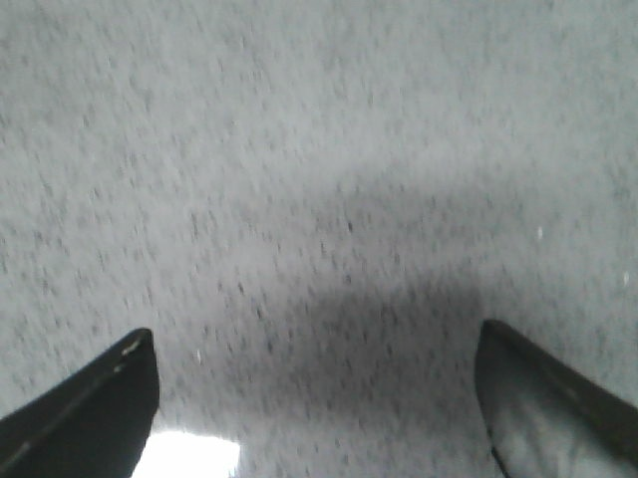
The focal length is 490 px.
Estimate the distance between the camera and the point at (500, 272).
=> 23.7 cm
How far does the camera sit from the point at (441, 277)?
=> 23.4 cm
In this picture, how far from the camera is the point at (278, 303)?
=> 22.4 cm
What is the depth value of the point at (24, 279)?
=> 21.6 cm
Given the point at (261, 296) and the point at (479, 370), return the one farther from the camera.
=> The point at (261, 296)
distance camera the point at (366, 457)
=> 21.2 cm
